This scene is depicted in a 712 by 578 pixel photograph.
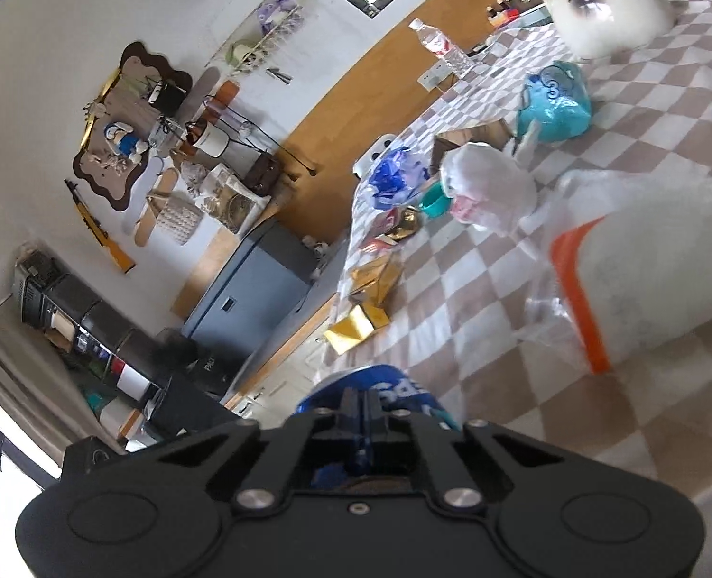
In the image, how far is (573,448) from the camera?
0.103m

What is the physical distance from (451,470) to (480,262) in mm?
202

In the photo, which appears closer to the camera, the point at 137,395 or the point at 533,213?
the point at 533,213

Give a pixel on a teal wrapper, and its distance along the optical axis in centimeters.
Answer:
(554, 107), 24.0 centimeters

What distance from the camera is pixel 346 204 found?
5.801 feet

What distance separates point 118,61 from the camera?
135.6 cm

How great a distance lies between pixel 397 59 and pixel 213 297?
1.450 m

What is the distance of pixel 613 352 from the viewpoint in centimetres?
9.5

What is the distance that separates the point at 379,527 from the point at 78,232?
8.713 ft

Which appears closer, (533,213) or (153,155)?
(533,213)

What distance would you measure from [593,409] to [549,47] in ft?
2.146

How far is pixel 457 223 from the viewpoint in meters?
0.317

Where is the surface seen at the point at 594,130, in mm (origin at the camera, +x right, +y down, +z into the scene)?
(191, -132, 218)

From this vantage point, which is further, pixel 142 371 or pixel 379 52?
pixel 142 371

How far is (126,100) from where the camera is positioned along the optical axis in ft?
4.868

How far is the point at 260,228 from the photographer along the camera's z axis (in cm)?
162.0

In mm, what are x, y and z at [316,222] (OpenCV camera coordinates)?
(-206, -351, 1824)

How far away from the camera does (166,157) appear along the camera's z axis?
165.9cm

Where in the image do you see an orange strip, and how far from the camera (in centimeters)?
(575, 279), 10.7 centimeters
